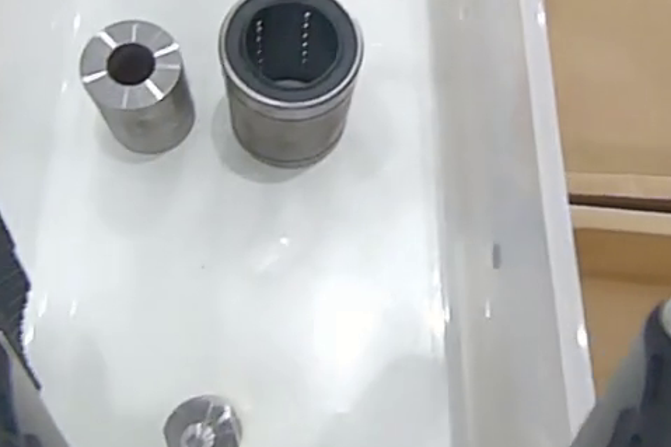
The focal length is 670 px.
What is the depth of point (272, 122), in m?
0.25
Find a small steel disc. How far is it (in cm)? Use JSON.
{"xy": [202, 437], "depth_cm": 21.0}
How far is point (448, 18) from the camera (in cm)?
32.2
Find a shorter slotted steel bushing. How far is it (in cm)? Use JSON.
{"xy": [132, 86], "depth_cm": 25.2}
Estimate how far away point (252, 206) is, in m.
0.29
